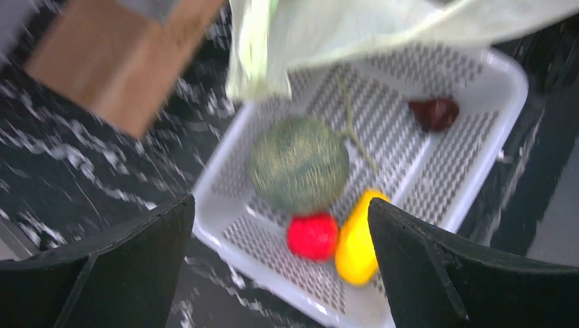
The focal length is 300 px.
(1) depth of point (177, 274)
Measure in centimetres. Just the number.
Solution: 12.7
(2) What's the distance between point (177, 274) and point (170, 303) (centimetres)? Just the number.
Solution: 1.2
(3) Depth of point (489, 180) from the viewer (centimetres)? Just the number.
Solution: 41.4
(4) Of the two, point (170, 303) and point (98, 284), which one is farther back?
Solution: point (170, 303)
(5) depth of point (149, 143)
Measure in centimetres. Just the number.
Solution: 45.2
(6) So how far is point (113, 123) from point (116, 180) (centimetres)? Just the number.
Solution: 8.8
